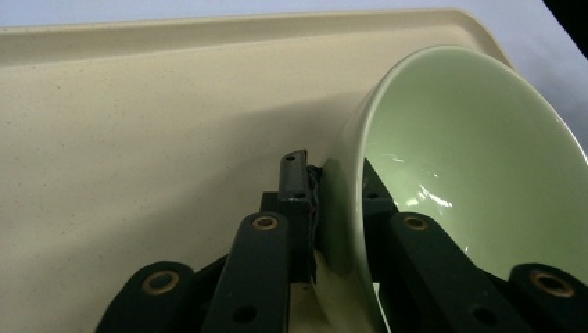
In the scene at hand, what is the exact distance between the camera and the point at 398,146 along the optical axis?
0.556ft

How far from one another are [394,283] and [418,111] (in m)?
0.114

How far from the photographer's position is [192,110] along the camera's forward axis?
133 mm

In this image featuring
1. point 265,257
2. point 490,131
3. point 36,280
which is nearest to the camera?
point 265,257

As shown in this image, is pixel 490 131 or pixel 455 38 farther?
pixel 455 38

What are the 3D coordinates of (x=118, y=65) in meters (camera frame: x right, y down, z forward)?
(-0.074, -0.043, 0.126)

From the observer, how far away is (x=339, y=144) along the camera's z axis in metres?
0.096

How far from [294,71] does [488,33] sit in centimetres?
19.5

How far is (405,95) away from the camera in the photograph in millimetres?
145

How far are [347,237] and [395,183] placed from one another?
0.105 meters

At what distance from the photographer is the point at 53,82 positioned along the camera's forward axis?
11.4 cm

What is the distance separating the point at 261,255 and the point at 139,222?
0.224ft

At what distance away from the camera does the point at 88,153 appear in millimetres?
110

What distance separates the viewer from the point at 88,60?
122 millimetres

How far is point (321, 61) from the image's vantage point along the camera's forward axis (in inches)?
6.92

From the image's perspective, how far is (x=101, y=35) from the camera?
120 mm

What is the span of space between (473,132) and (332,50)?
93mm

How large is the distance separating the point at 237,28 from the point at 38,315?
13.8 cm

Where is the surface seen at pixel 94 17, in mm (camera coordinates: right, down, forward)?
(-90, -67, 135)

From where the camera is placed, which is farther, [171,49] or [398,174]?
[398,174]

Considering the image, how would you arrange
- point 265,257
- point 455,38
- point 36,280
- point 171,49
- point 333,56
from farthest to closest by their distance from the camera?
point 455,38 > point 333,56 > point 171,49 > point 36,280 > point 265,257

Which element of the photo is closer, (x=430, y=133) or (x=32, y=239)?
(x=32, y=239)

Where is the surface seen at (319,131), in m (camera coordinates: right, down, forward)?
(0.013, -0.019, 0.157)
